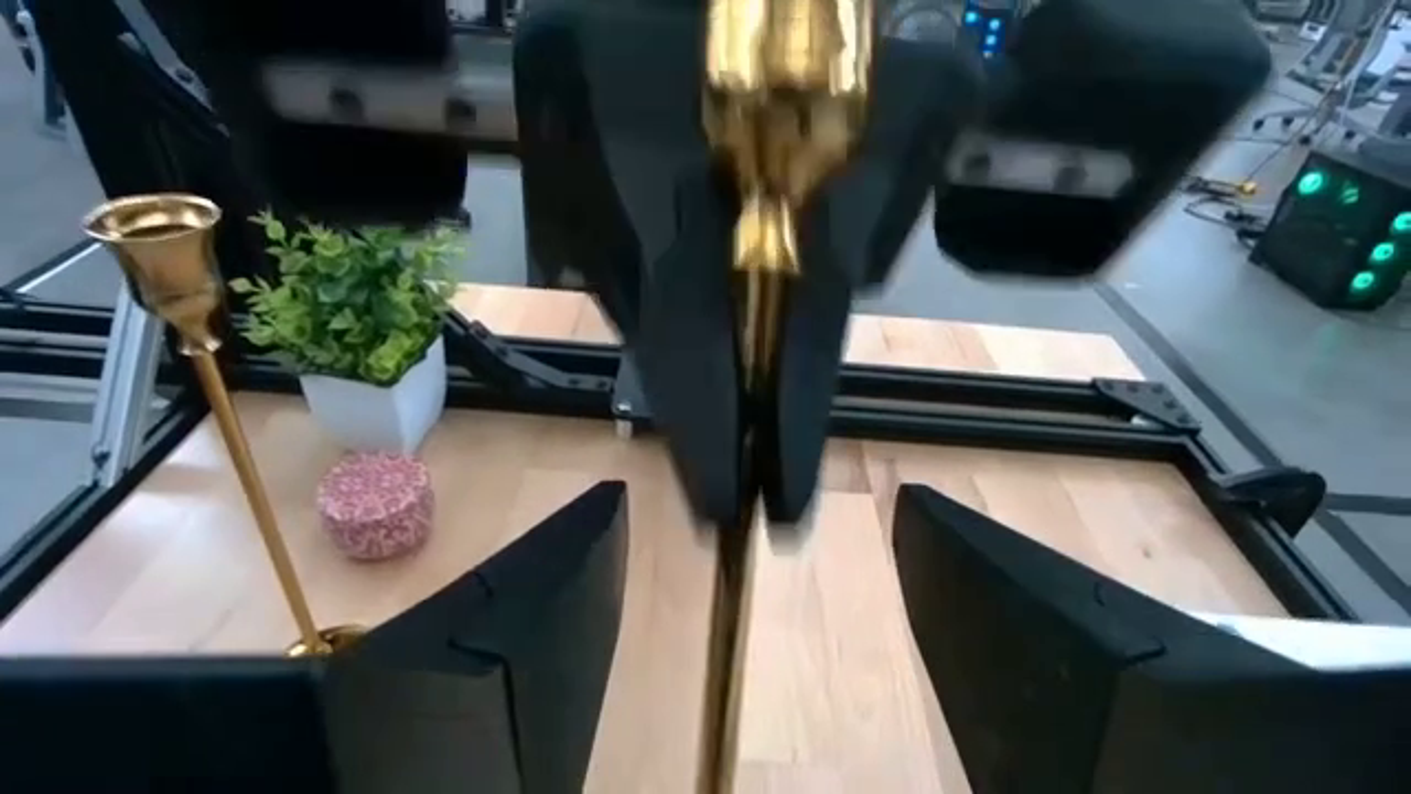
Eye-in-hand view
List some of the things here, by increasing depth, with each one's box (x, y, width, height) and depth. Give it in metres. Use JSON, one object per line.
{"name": "pink round box", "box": [317, 452, 117, 108], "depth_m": 0.387}
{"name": "green potted plant", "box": [231, 212, 225, 240], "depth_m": 0.400}

